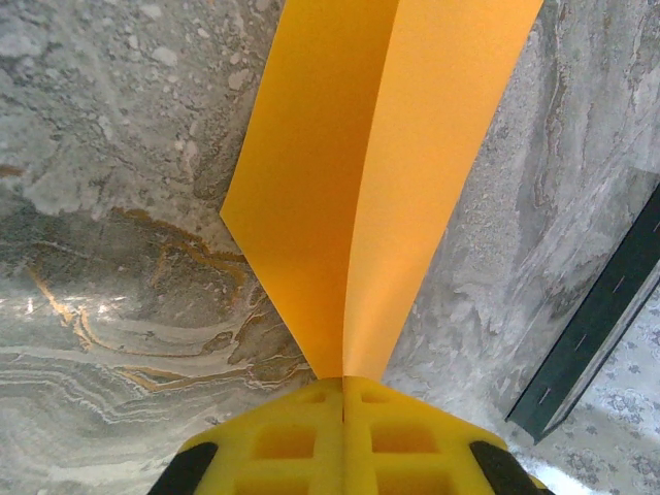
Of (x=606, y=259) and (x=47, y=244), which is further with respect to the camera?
(x=606, y=259)

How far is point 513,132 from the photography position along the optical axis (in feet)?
0.59

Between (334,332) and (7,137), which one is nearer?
(7,137)

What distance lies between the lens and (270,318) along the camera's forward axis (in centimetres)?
13.0

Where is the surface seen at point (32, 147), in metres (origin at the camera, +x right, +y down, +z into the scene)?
(-0.052, -0.017, 0.069)

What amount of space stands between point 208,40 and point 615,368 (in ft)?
2.40

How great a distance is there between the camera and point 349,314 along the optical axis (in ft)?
0.30

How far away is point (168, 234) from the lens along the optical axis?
0.09 meters

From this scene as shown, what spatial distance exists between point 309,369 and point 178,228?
88 millimetres

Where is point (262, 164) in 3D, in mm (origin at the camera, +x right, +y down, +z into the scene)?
(-17, -19, 92)

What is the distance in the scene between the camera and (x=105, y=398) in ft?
0.34

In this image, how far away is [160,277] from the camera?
0.320 ft

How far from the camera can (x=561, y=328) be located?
475 millimetres

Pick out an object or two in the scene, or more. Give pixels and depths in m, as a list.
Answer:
- sheet [383, 155]: 0.093 m

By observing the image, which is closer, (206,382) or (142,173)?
(142,173)

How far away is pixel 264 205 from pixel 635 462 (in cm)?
72.2

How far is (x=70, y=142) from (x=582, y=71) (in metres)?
0.22

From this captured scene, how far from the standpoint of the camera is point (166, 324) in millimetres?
105
